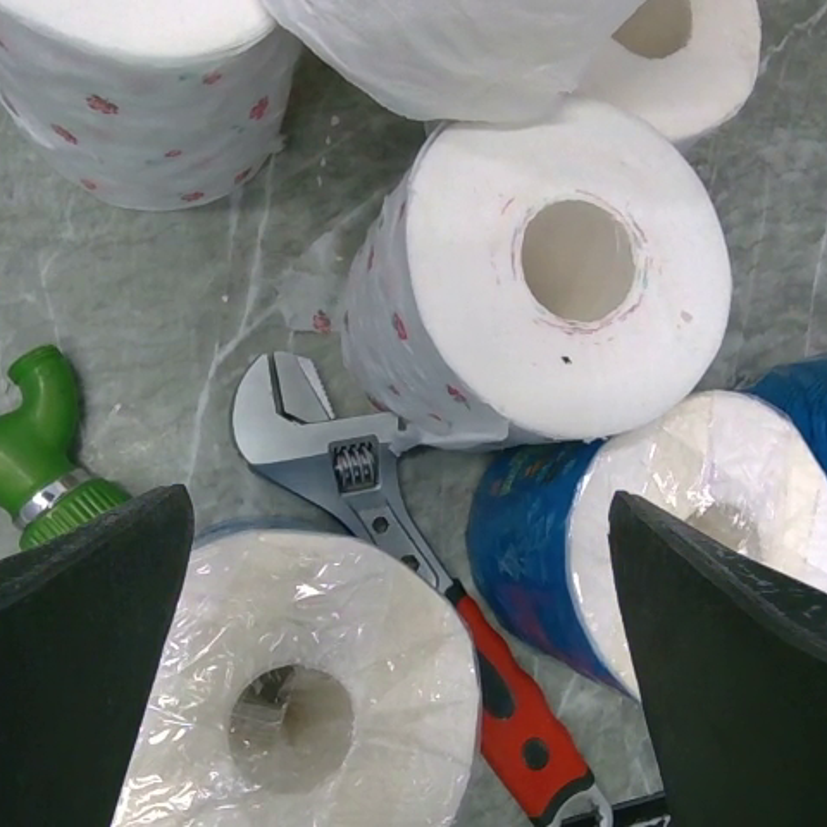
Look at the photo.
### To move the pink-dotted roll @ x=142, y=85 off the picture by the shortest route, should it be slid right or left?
left

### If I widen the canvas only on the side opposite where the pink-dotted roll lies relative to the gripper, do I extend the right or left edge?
right

